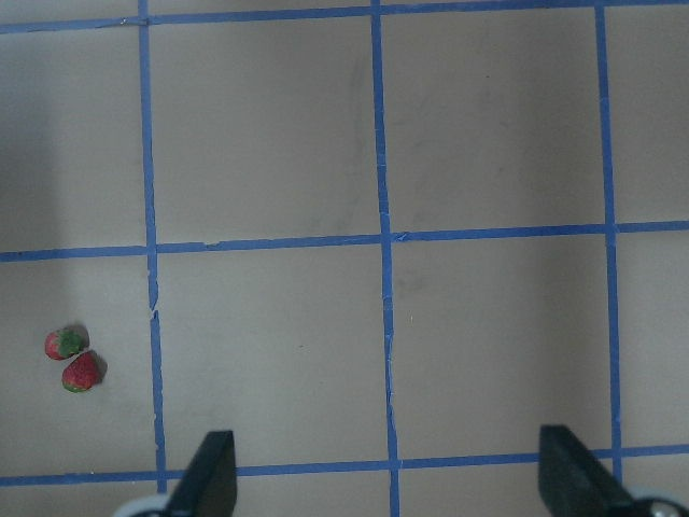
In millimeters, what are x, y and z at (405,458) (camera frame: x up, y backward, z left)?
(-209, -528, -63)

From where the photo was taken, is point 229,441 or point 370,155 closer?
point 229,441

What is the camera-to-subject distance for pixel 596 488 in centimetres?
11.2

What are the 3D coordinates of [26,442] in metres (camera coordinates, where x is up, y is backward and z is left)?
(-0.191, -0.522, 0.336)

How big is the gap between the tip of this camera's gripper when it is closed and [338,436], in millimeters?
388

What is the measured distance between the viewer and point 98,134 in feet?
1.697

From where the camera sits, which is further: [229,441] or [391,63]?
[391,63]

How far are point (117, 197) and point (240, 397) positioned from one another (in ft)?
0.802

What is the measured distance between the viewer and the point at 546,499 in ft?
0.464

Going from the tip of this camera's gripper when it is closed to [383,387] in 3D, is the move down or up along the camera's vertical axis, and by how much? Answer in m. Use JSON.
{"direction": "down", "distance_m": 0.076}

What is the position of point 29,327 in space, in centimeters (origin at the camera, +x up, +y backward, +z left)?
(-7.1, -52.0, 33.0)

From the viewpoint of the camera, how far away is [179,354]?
0.523 meters

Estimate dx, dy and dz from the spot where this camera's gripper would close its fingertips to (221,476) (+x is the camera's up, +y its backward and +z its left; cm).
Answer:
(0.1, 3.0, 4.5)

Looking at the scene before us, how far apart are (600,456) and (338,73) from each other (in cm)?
48.9

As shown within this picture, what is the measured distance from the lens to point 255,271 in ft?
1.713

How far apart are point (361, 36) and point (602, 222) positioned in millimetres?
319

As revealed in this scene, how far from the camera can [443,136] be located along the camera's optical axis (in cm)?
52.2

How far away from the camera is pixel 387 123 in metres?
0.521

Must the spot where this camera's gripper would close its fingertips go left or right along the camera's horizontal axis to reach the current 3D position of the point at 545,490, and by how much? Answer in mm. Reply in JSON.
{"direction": "right", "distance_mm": 44}

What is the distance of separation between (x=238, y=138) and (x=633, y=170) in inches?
16.34

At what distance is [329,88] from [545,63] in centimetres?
22.6

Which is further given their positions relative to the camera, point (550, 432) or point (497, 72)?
point (497, 72)

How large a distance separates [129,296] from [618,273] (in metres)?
0.513

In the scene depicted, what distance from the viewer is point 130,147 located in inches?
20.38

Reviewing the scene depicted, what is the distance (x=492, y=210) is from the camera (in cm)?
52.4
